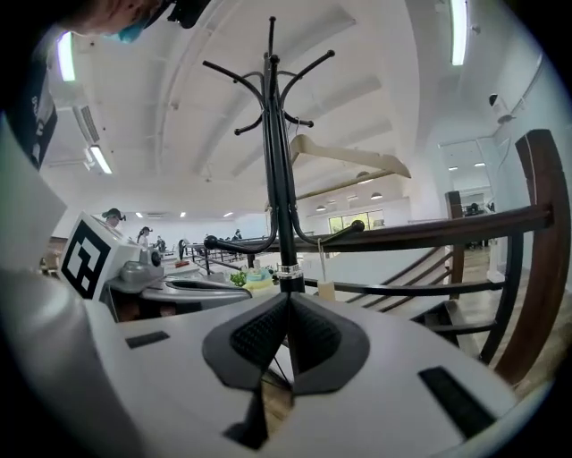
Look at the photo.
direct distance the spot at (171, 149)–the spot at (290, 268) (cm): 426.2
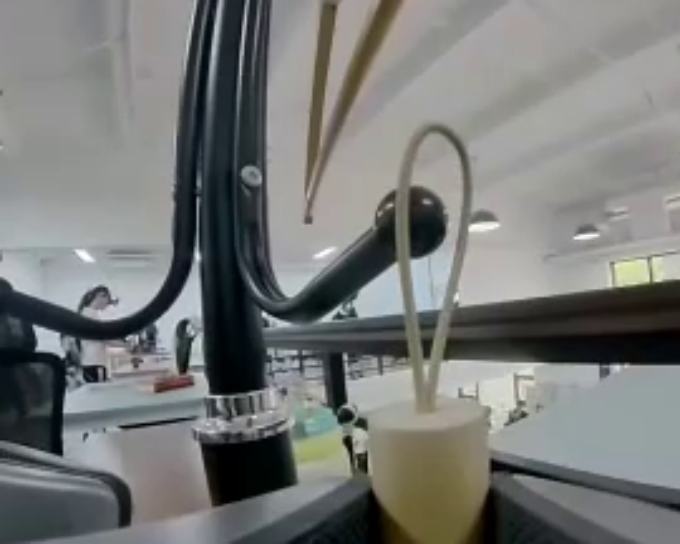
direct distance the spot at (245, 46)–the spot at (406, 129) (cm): 497.7
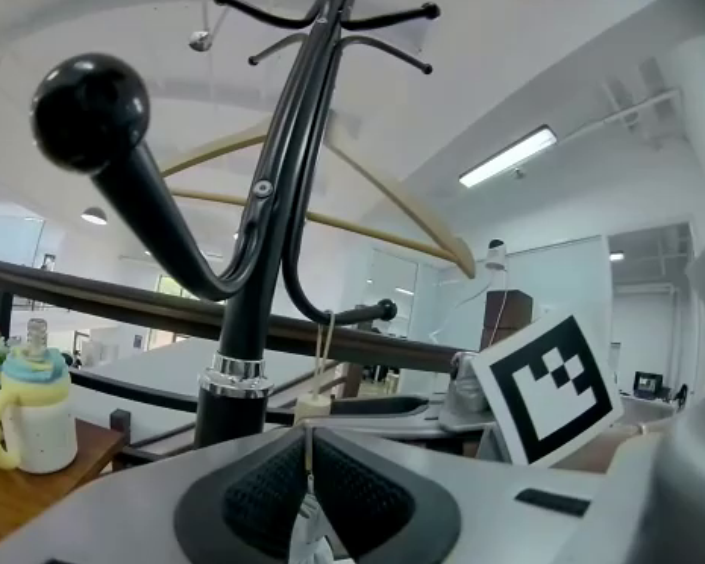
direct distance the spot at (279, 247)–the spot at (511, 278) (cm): 326.8
